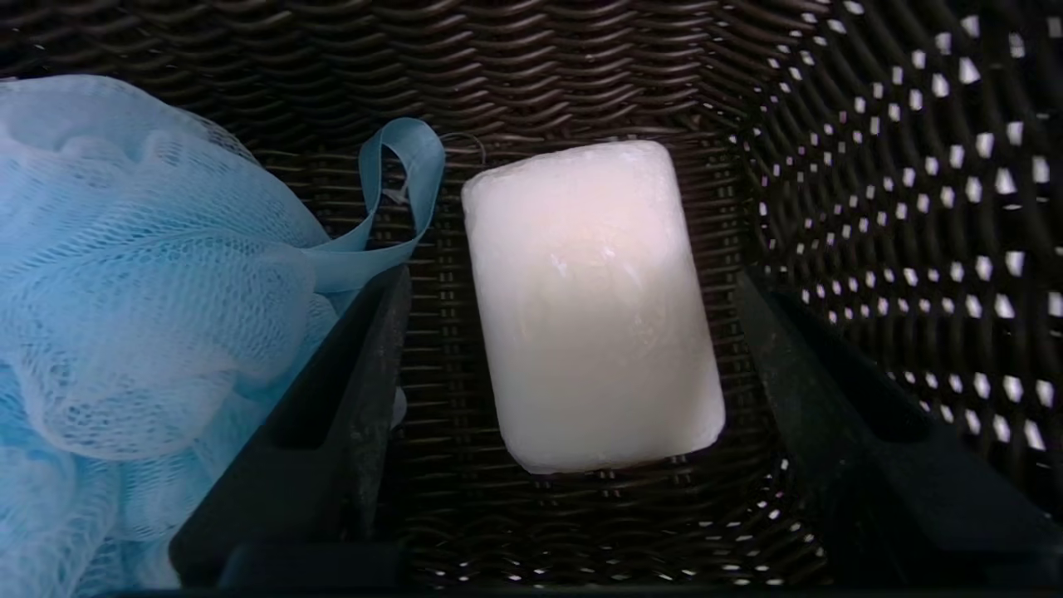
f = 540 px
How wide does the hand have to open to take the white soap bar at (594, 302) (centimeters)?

Around 5.9 cm

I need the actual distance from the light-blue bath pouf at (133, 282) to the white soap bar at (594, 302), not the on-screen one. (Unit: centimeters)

Around 9.8 cm

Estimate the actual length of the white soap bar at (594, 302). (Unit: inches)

Around 3.4 in

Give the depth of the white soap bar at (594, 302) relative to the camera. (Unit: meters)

Around 0.141 m

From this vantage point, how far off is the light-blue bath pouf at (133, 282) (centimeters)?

Around 8.6 cm

